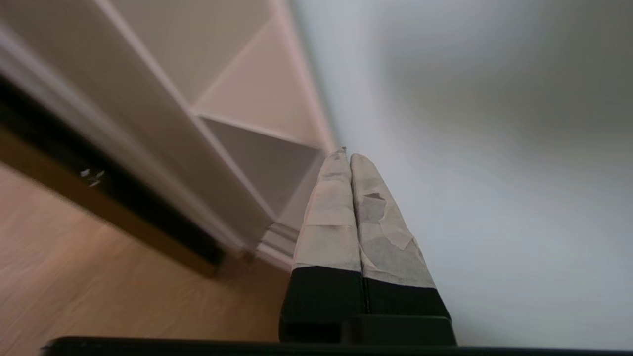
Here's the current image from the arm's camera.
pixel [260, 99] depth (from camera) - 531mm.
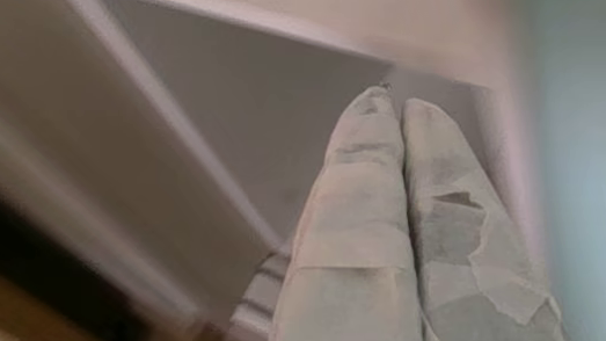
pixel [60, 66] depth (from camera) - 571mm.
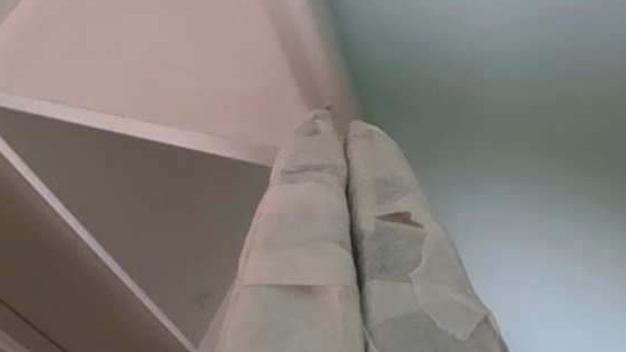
pixel [139, 243] depth (from camera) - 708mm.
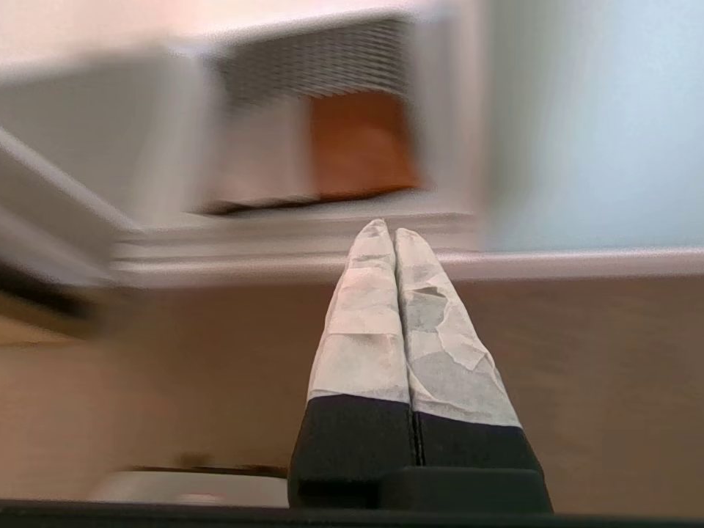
pixel [322, 67] depth (from camera) - 894mm.
